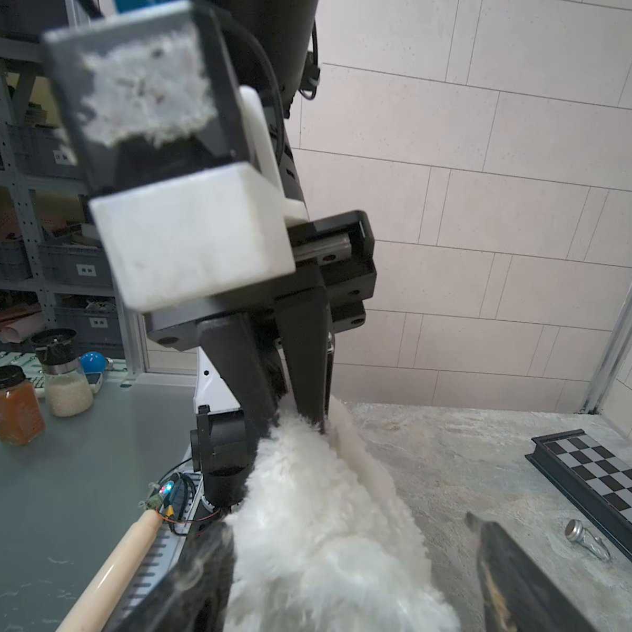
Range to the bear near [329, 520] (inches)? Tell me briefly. 4.3 inches, roughly.
